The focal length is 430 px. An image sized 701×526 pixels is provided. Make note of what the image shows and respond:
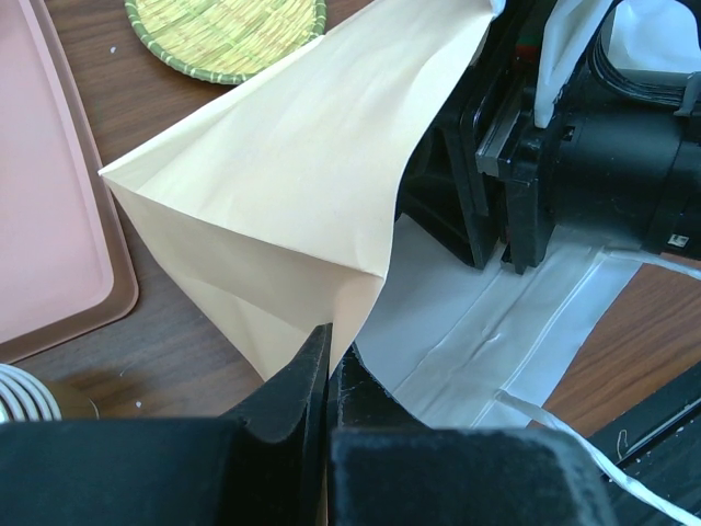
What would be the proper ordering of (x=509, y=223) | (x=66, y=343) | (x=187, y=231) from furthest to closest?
(x=66, y=343) → (x=187, y=231) → (x=509, y=223)

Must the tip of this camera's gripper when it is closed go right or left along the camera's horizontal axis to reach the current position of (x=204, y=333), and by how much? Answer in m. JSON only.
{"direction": "left", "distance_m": 0.113}

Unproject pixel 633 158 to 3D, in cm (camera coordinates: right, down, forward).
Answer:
(8.1, -3.2, 12.4)

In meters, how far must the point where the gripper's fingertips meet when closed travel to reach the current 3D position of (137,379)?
0.24

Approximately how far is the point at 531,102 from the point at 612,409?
0.37 metres

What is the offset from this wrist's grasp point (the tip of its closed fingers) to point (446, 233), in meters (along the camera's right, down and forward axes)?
(0.052, -0.041, 0.064)

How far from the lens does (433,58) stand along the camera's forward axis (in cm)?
13.0

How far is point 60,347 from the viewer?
0.31 m

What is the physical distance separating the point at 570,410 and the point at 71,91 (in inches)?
20.10

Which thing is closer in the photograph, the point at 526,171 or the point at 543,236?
the point at 526,171

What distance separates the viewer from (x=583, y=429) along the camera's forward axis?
37.9 centimetres

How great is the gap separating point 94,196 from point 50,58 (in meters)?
0.12

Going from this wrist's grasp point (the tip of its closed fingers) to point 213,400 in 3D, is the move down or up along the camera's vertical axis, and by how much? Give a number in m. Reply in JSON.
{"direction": "down", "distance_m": 0.078}

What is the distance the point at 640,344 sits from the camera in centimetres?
41.2

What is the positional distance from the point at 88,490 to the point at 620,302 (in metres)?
0.48

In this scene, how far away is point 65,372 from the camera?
31.1 centimetres

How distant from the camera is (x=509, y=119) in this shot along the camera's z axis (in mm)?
120

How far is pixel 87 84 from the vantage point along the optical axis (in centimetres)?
36.8

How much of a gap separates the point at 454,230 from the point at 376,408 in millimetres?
135

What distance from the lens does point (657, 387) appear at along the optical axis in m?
0.41

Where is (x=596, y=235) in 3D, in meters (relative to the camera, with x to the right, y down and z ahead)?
(0.085, -0.011, 0.152)

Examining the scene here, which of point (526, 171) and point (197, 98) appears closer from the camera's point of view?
point (526, 171)

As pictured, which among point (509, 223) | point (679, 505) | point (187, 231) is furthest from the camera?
point (679, 505)

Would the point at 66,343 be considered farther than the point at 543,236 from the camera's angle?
Yes

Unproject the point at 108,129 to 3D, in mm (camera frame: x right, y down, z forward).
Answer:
(-213, -117, 362)

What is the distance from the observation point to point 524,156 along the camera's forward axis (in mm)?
120

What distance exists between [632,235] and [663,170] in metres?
0.02
